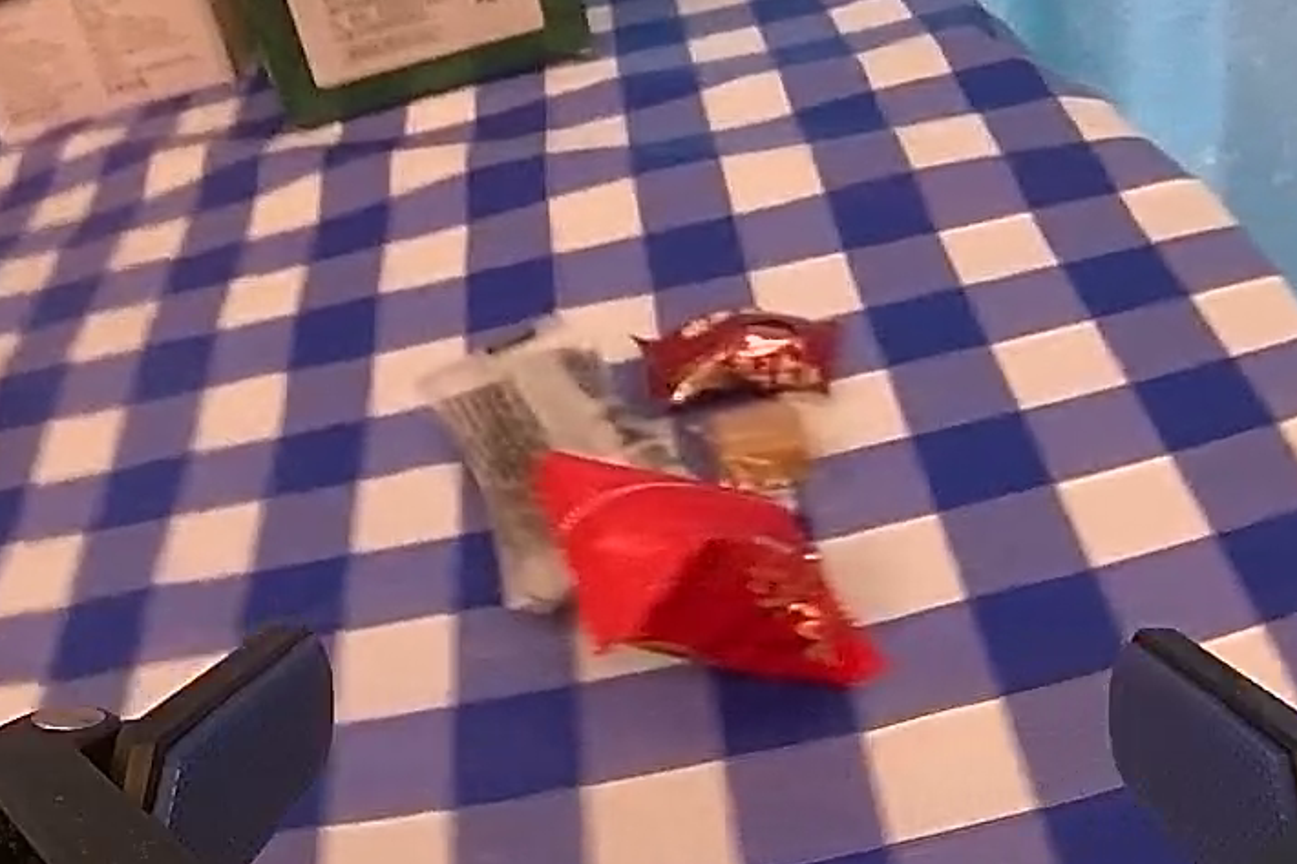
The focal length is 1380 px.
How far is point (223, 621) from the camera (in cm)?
31.7
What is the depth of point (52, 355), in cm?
42.5
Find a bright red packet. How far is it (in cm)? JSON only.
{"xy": [709, 574], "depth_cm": 25.9}
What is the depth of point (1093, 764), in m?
0.245
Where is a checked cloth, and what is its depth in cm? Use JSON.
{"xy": [101, 384], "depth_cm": 40.8}
